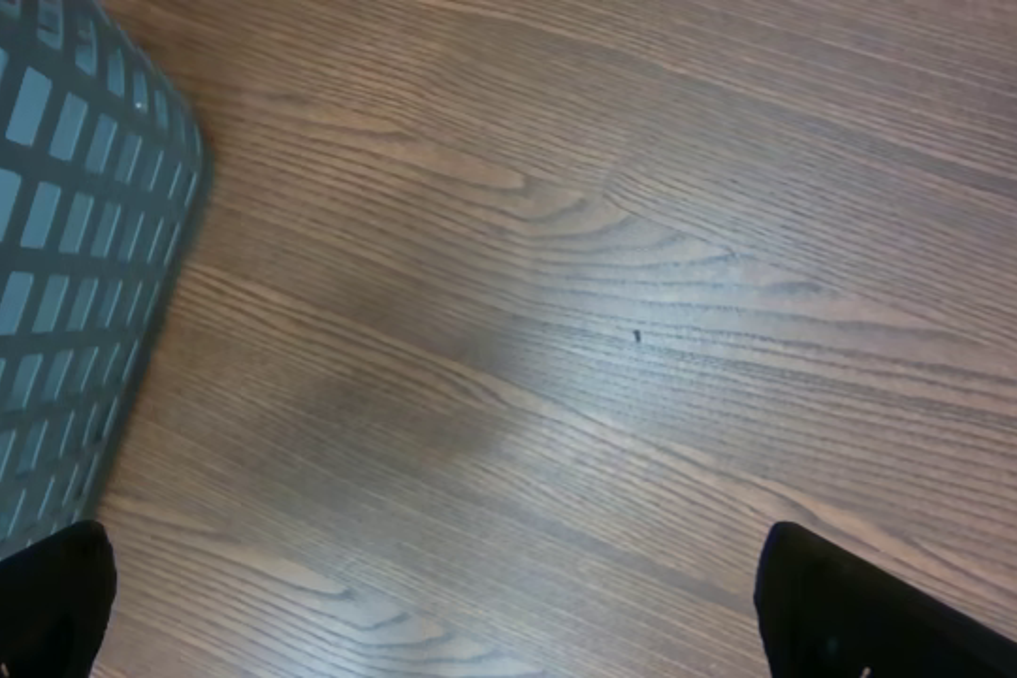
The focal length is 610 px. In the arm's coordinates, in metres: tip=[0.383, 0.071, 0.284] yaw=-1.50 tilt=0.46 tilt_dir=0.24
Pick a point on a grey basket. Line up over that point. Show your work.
Grey basket: pixel (17, 168)
Going straight down, the gripper lands at: (462, 392)
Offset right in the picture ≈ -0.159 m
Offset up in the picture ≈ 0.095 m
Picture right, in the arm's axes = (cos(yaw), sin(yaw)) = (cos(-1.50), sin(-1.50)) = (0.071, -0.997)
Picture up, in the arm's axes = (-sin(yaw), cos(yaw)) = (0.997, 0.071)
Move = offset right × picture right + offset up × picture up = -0.159 × (0.071, -0.997) + 0.095 × (0.997, 0.071) = (0.083, 0.165) m
New position = tip + move = (0.383, 0.071) + (0.083, 0.165) = (0.466, 0.236) m
Length of the move = √(0.083² + 0.165²) = 0.185 m
Already lined up (within 0.02 m)? 0.185 ≥ 0.02, so no
